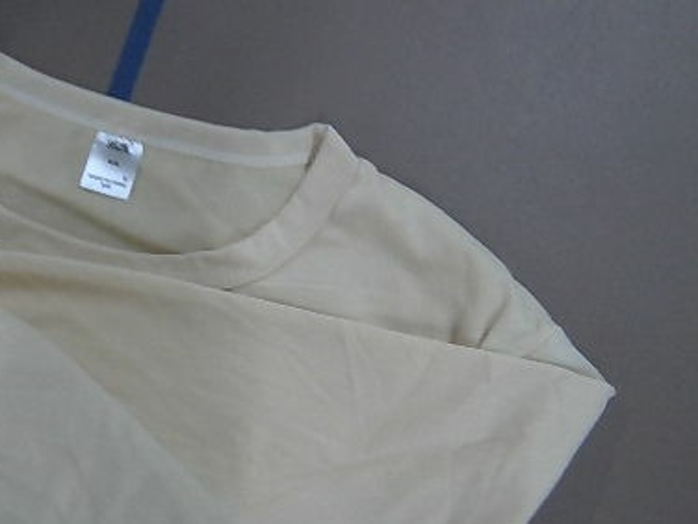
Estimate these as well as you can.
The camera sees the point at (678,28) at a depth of 15.9 inches.
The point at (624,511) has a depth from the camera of 14.6 inches.
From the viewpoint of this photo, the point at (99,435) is 9.6 inches away.
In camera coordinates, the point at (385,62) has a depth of 15.1 inches.
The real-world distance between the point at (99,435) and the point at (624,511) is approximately 9.2 inches.
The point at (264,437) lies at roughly 13.9 inches from the camera.
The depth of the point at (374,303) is 14.5 inches.
